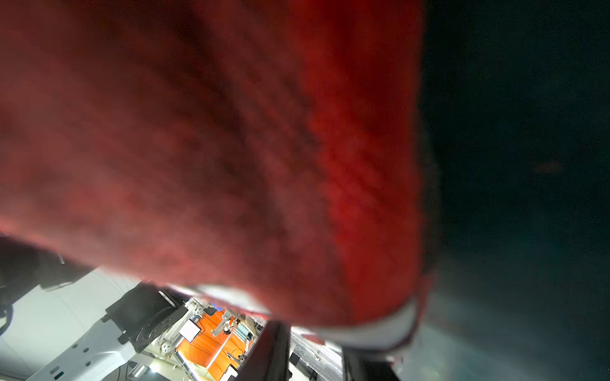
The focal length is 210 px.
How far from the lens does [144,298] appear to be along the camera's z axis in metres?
0.364

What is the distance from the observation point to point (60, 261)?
15.7cm

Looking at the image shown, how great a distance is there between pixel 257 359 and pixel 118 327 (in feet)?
1.339

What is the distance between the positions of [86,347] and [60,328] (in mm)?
424

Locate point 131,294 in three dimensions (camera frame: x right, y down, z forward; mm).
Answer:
(-300, 174, 358)

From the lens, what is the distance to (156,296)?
1.235 ft

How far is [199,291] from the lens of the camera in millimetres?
82

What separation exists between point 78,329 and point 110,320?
0.441m

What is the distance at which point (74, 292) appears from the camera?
1.789 feet

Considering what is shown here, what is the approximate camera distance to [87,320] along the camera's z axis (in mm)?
585

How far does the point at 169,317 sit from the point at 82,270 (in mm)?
290

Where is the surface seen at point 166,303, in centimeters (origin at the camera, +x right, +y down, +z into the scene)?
(-25.6, 20.0, 38.2)

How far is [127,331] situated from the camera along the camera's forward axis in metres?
0.328

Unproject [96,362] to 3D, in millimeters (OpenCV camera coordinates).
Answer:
(-302, 236, 302)

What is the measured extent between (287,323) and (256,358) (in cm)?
1.6

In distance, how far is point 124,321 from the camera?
332 millimetres

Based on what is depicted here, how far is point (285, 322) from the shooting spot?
0.078 meters
